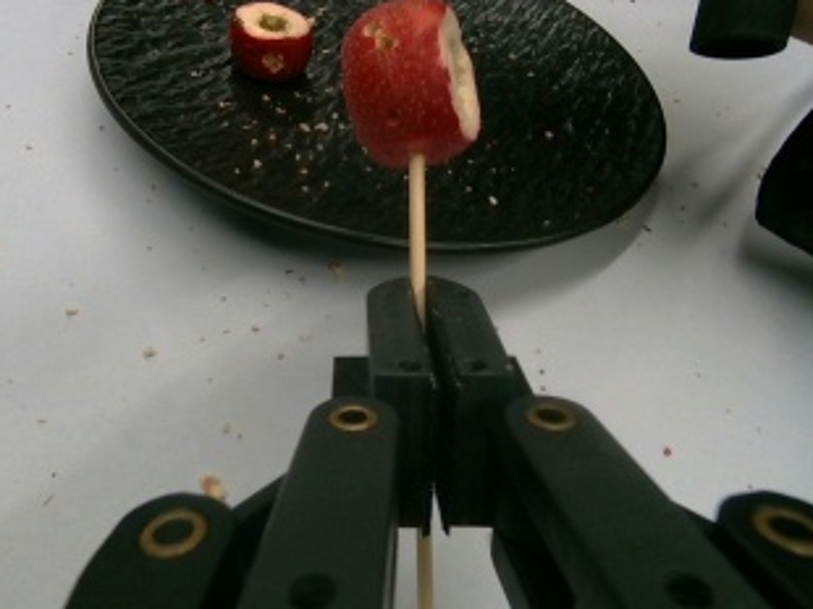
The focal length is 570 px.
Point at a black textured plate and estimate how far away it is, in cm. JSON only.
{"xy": [557, 169], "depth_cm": 19.3}
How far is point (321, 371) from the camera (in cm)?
14.6
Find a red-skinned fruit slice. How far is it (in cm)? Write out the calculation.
Location: (268, 30)
Endpoints: (232, 42), (310, 42)
Apparent size = 310 − 232 = 78 px
Physical size ≈ 2.7 cm
Depth = focal length × physical size / apparent size = 570 × 2.7 / 78 = 19.7 cm
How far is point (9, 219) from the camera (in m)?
0.16
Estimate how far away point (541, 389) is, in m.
0.15
